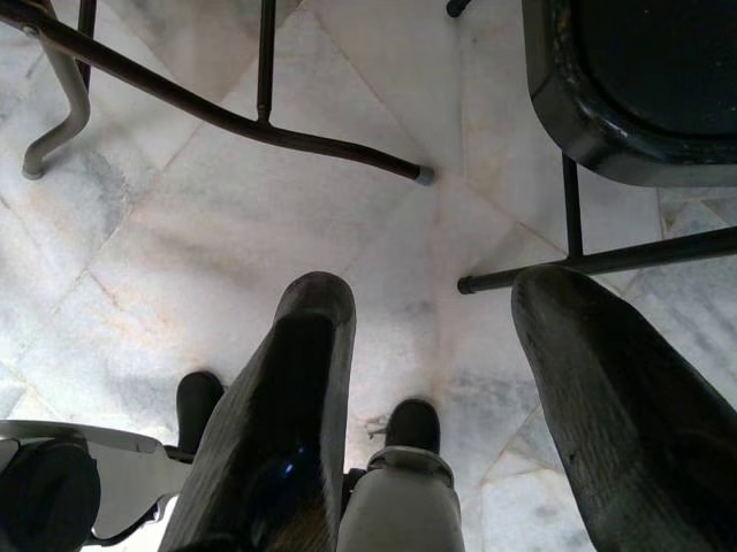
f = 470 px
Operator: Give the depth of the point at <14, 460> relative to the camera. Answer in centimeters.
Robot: 29.7 centimeters
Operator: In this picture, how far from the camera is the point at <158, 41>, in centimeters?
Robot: 73.6 centimeters
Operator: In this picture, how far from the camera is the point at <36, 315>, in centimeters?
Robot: 70.7 centimeters
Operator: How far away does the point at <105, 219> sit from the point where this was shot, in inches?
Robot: 28.0 inches
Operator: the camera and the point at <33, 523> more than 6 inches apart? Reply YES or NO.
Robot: YES
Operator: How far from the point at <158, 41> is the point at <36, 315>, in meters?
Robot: 0.468 meters
